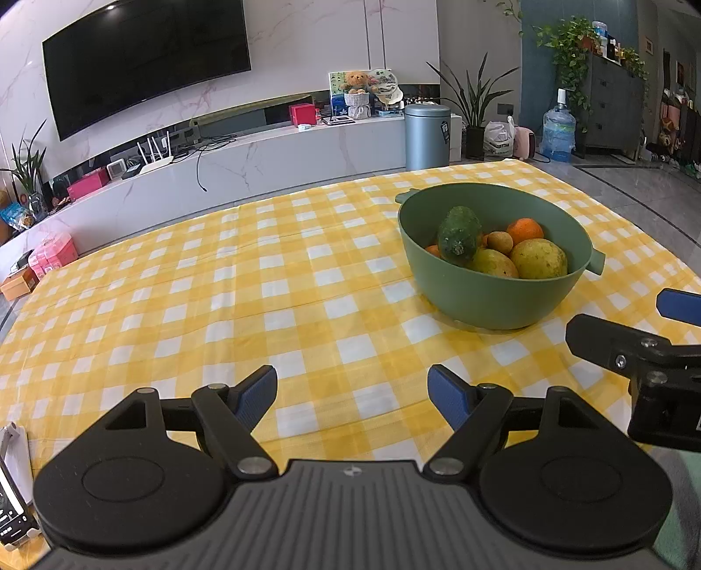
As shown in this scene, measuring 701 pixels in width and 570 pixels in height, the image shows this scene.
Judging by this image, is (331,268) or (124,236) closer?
(331,268)

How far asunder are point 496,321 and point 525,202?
175mm

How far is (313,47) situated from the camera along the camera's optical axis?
1454 millimetres

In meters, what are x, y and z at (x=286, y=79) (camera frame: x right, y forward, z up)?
(-0.372, 1.538, 1.210)

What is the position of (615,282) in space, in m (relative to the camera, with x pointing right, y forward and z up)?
(0.334, 0.315, 0.014)

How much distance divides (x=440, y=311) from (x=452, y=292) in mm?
58

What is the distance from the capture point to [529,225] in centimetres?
31.2

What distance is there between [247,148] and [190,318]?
4.722 ft

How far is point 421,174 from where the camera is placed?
1.981ft

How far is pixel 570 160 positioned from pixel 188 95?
273.3 cm

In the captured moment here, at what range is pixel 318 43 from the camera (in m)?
1.449

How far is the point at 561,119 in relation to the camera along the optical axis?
178.3 centimetres

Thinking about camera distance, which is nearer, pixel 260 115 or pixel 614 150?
pixel 260 115

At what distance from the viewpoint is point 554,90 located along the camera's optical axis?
6.362 ft

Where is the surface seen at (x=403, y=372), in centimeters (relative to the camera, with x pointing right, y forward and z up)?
(4.2, 25.8, -6.5)

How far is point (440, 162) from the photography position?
1.608 metres

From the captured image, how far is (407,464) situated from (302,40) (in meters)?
1.996

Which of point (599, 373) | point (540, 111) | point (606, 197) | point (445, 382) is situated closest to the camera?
point (445, 382)

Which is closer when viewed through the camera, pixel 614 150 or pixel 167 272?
pixel 167 272

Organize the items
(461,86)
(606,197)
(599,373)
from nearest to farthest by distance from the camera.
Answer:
(599,373) → (606,197) → (461,86)

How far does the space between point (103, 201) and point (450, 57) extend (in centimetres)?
229.6

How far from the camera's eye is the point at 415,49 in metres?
1.602

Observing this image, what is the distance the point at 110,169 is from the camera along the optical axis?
56.94 inches
